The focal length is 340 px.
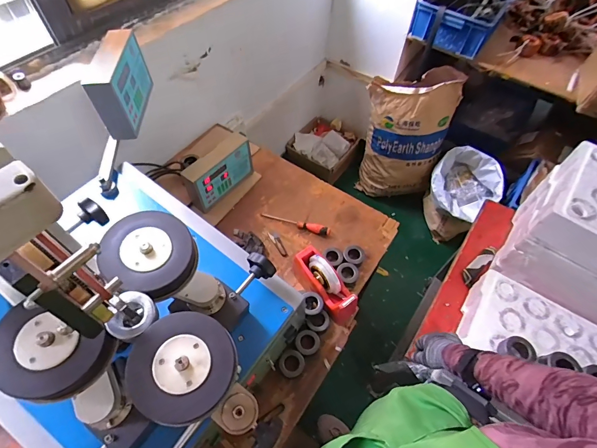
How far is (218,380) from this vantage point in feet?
1.441

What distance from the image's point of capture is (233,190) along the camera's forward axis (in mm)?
1118

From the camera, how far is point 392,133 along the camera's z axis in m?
1.576

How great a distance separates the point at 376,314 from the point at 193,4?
1.385 m

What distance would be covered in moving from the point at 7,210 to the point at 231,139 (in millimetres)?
925

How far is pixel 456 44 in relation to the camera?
134.7cm

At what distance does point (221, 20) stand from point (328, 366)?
1060mm

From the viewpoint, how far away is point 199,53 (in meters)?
1.078

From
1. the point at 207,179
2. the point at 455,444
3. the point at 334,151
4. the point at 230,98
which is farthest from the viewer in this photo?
the point at 334,151

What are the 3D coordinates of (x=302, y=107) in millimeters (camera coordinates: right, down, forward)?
(22, -635, 1856)

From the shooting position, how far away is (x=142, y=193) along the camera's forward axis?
2.666 feet

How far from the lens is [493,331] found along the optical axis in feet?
2.490

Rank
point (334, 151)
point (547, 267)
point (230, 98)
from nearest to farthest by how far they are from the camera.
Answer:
point (547, 267) → point (230, 98) → point (334, 151)

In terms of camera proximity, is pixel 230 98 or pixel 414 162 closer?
pixel 230 98

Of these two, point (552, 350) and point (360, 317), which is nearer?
point (552, 350)

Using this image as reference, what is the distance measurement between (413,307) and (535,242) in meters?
0.862

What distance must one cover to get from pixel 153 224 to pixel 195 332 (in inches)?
7.18

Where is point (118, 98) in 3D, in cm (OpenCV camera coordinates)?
(-38.7, -27.1, 73.3)

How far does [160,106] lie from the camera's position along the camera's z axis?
1053 mm

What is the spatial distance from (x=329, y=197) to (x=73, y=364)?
2.692 ft

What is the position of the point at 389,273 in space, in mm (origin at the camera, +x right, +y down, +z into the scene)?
(446, 241, 1672)

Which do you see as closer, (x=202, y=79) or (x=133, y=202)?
(x=133, y=202)

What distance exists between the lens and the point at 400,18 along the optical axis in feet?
4.626
